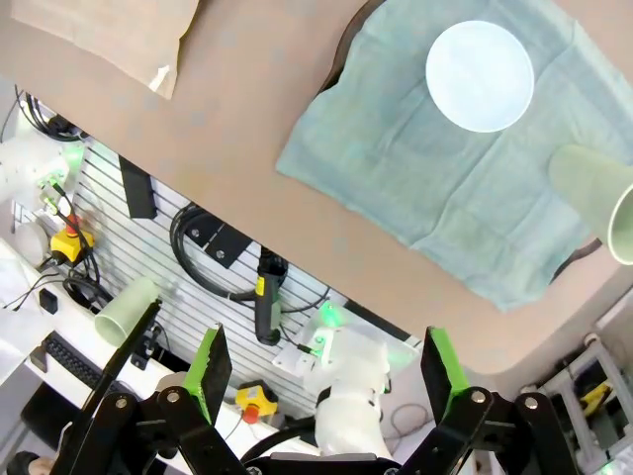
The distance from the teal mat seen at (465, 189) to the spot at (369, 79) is 17 centimeters.
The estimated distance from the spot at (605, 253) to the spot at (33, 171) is 101 centimeters.
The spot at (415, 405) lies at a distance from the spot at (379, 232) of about 180 centimeters.
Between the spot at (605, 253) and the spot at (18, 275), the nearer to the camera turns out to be the spot at (605, 253).
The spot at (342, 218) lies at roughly 46 centimeters from the camera.
